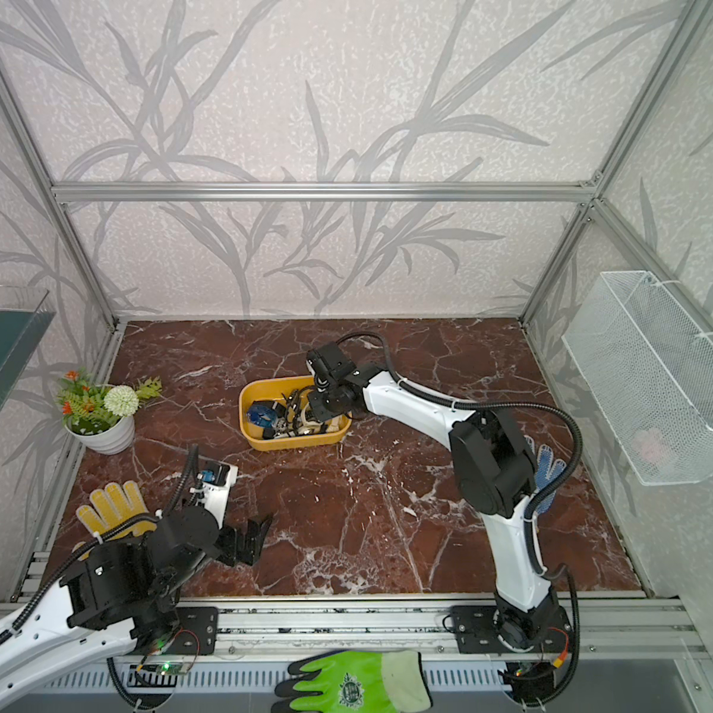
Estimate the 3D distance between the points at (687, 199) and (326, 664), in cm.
100.1
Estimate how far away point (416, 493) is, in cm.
91.1
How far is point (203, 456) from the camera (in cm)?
96.7
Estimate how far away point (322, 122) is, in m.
0.876
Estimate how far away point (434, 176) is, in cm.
96.0
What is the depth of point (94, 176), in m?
0.950
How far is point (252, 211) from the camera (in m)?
1.022
